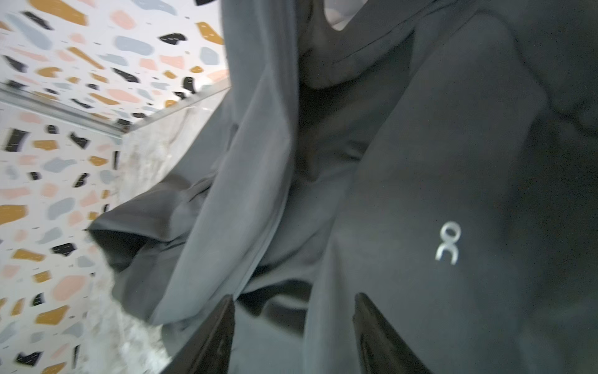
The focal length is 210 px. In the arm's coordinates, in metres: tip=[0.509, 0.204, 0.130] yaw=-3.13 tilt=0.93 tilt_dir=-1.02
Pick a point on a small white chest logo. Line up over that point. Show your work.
Small white chest logo: at (448, 242)
Spot straight below the gripper: (350, 284)
Error right in the picture ~ 0.062 m
Error up in the picture ~ 0.025 m
Picture right, in the arm's axes = (cos(yaw), sin(yaw)) = (cos(-3.13), sin(-3.13)) = (-1.000, -0.012)
Picture up, in the arm's axes = (-sin(yaw), cos(yaw)) = (0.012, -1.000)
Move = error right * picture right + error up * picture up = 0.062 * (-1.000, -0.012) + 0.025 * (0.012, -1.000) = (-0.062, -0.026) m
Goal = tip + move = (0.509, 0.204) + (-0.062, -0.026) = (0.447, 0.178) m
Distance to move = sqrt((-0.062)**2 + (-0.026)**2) = 0.067 m
Lined up before moving (within 0.02 m)? 0.067 >= 0.02, so no
